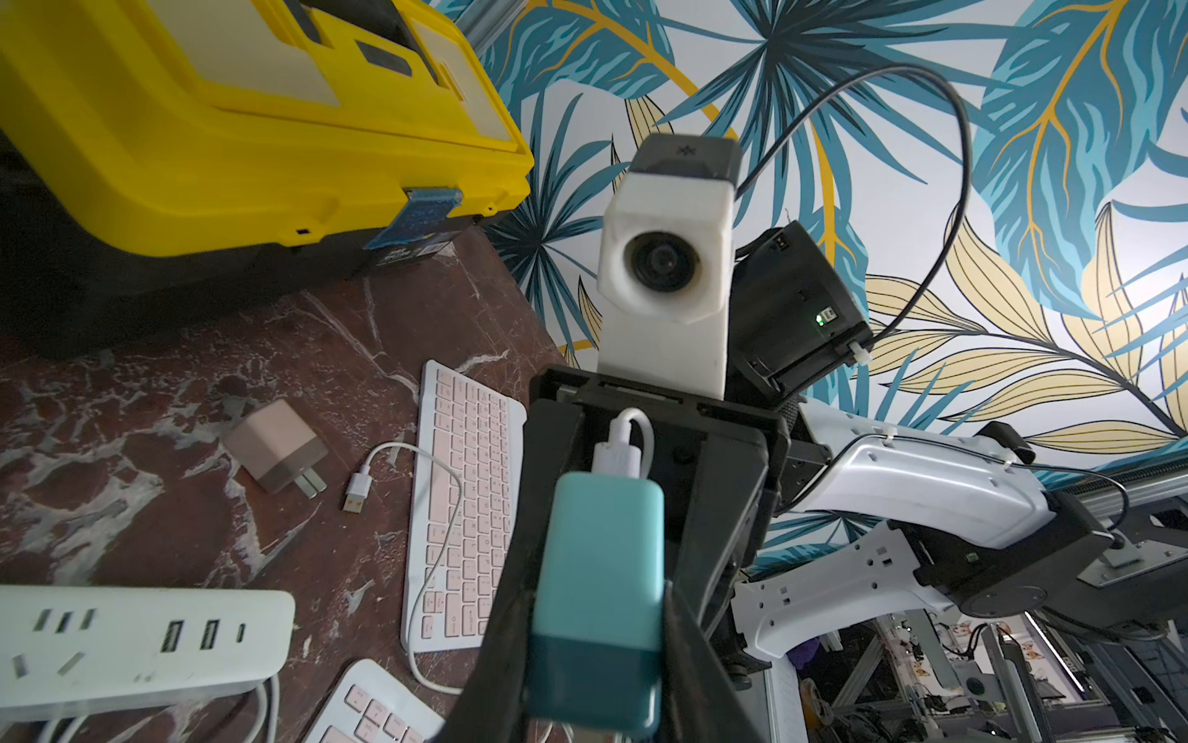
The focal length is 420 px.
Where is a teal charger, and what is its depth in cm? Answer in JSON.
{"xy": [596, 654], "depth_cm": 7.8}
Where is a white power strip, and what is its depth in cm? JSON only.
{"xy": [204, 648], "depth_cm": 20.3}
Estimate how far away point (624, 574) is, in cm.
8.4
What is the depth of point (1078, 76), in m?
0.461
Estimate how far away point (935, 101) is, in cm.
50.2
